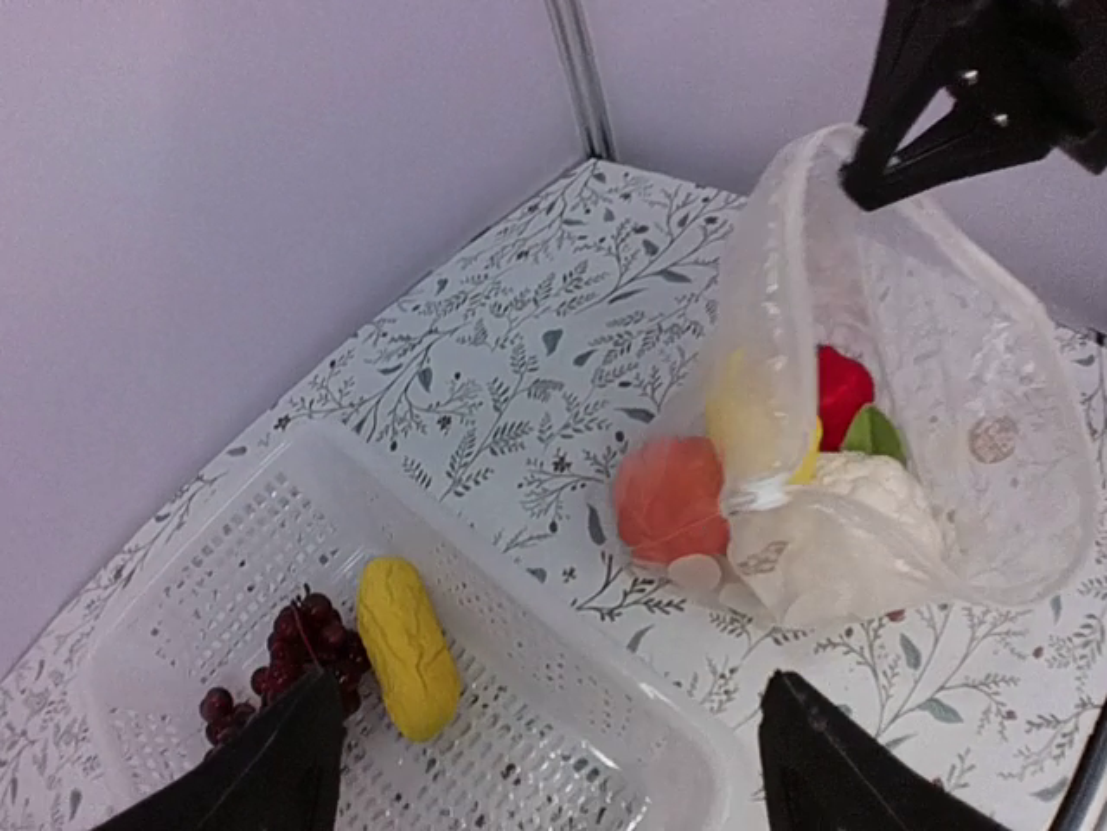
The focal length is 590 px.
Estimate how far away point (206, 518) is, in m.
0.34
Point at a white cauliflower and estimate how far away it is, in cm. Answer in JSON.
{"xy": [831, 537], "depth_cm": 23.0}
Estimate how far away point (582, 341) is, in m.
0.50
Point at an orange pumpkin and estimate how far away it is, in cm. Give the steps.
Pixel: (671, 499)
Edge pixels: (663, 438), (674, 560)
Apparent span = sqrt((674 - 663)^2 + (560 - 438)^2) = 122 px
True span ≈ 6.6 cm
Depth = focal length * true span / apparent span = 590 * 6.6 / 122 = 31.9 cm
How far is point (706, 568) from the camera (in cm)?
30.0
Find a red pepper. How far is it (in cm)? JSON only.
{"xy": [843, 390], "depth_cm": 28.5}
